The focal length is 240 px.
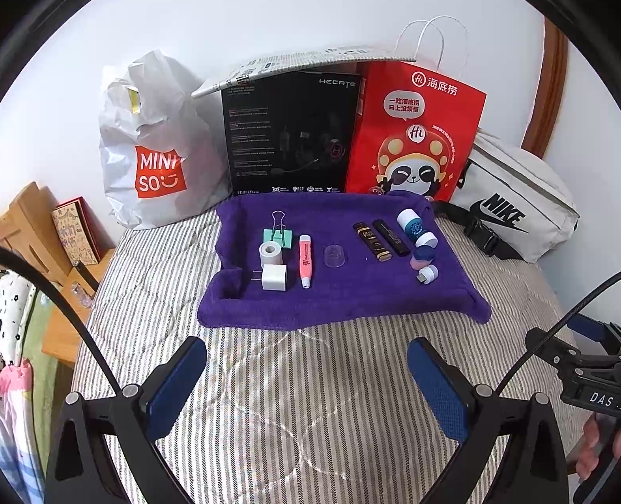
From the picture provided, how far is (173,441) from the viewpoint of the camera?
0.163 metres

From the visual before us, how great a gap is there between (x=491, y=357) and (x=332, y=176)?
1.290 feet

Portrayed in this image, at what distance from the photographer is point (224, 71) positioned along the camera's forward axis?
289 millimetres

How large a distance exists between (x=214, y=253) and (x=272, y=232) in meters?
0.095

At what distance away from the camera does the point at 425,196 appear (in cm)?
44.0

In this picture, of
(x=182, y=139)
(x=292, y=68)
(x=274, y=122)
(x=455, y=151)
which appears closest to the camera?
(x=292, y=68)

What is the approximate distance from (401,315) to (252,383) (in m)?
0.200

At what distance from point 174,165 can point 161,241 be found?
0.141 meters

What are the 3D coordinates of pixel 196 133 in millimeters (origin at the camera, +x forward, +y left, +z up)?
(294, 164, 176)

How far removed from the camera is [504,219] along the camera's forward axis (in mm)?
376

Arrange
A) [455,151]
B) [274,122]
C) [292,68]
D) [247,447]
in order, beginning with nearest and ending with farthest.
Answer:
[247,447] < [292,68] < [274,122] < [455,151]

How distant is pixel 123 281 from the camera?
29.9cm

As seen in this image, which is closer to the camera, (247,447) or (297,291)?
(247,447)

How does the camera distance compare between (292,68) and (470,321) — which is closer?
(292,68)

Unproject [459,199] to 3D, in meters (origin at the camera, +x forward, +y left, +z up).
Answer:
(0.438, -0.316, 0.117)

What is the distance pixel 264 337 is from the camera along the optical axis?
263mm

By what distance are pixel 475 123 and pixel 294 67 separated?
33.8cm

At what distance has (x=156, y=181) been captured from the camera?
0.971ft

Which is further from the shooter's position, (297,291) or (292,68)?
(297,291)

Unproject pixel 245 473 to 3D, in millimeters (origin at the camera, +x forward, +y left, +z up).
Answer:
(153, 62, -212)

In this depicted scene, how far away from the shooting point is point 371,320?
0.929ft

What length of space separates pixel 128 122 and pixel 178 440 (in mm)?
367

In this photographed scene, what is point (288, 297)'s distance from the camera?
11.61 inches
